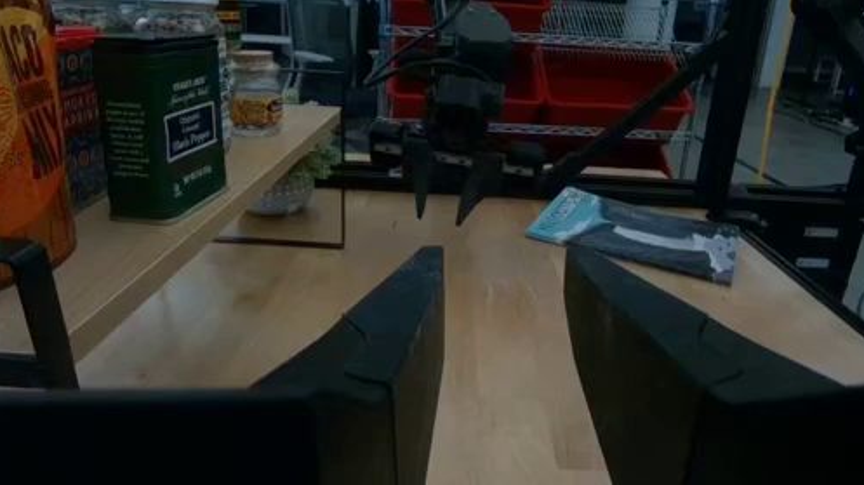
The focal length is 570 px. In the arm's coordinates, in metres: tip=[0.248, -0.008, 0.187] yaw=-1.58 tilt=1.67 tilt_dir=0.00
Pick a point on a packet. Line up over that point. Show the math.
Packet: at (16, 205)
Going straight down, the gripper lands: below the image
Error right in the image ≈ -0.160 m
Error up in the image ≈ 0.079 m
Image right, in the arm's axes = (cos(yaw), sin(yaw)) = (cos(-1.58), sin(-1.58)) = (-0.009, -1.000)
Image up, in the arm's axes = (-sin(yaw), cos(yaw)) = (1.000, -0.009)
Move = error right · image right + error up · image up = -0.160 · (-0.009, -1.000) + 0.079 · (1.000, -0.009) = (0.080, 0.159) m
Goal = tip + move = (0.248, -0.008) + (0.080, 0.159) = (0.328, 0.151) m
Length of the move = √(0.080² + 0.159²) = 0.178 m
Already lined up (within 0.02 m)? 0.178 ≥ 0.02, so no
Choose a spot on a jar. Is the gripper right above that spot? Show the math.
Jar: at (256, 99)
Going straight down, the gripper lands: below the image
Error right in the image ≈ -0.157 m
Error up in the image ≈ 0.304 m
Image right, in the arm's axes = (cos(yaw), sin(yaw)) = (cos(-1.58), sin(-1.58)) = (-0.009, -1.000)
Image up, in the arm's axes = (-sin(yaw), cos(yaw)) = (1.000, -0.009)
Move = error right · image right + error up · image up = -0.157 · (-0.009, -1.000) + 0.304 · (1.000, -0.009) = (0.305, 0.154) m
Goal = tip + move = (0.248, -0.008) + (0.305, 0.154) = (0.553, 0.146) m
Length of the move = √(0.305² + 0.154²) = 0.342 m
Lined up (within 0.02 m)? 0.342 ≥ 0.02, so no
